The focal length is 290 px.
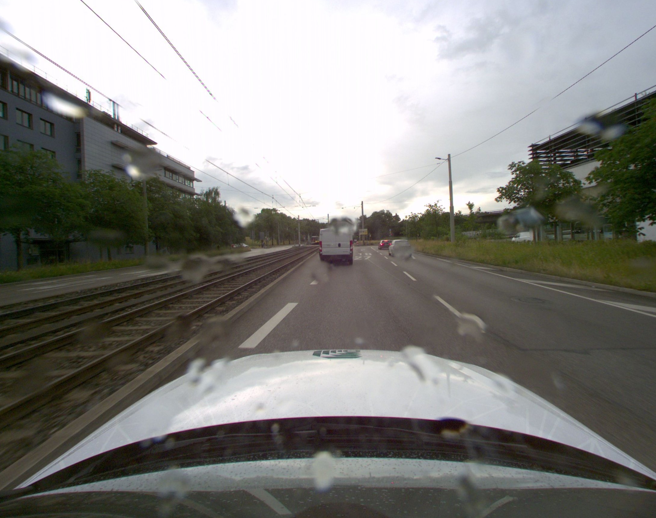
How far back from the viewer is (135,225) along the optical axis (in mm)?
28869

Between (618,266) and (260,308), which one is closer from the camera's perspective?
(260,308)

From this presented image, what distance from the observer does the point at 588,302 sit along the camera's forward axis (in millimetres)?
6310

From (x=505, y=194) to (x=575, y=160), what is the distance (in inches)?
673

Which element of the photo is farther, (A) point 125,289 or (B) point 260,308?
(A) point 125,289

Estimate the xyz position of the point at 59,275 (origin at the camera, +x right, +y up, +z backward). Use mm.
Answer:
(-18249, -1047, -20291)

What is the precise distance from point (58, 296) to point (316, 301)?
27.5ft

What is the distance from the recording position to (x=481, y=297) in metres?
7.03

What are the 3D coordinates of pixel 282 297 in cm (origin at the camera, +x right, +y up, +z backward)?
(-115, -94, -751)

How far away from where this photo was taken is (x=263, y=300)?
722 cm

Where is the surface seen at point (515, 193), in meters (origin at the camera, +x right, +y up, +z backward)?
(13.35, 4.61, -20.22)

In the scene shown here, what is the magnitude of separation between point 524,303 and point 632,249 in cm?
934

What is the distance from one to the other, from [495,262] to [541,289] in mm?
7109

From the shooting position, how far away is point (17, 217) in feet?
65.9

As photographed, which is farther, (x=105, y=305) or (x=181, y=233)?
(x=181, y=233)

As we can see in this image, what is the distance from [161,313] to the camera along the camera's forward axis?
6849 millimetres

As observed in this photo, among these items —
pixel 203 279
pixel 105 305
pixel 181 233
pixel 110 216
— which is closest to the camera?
pixel 105 305

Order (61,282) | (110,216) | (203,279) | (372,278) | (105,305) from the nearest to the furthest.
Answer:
(105,305)
(372,278)
(203,279)
(61,282)
(110,216)

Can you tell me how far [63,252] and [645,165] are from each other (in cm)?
5295

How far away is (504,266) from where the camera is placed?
1342 cm

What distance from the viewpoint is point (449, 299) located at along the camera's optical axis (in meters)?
6.80

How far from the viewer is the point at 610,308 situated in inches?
227

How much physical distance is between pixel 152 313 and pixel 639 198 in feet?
51.4
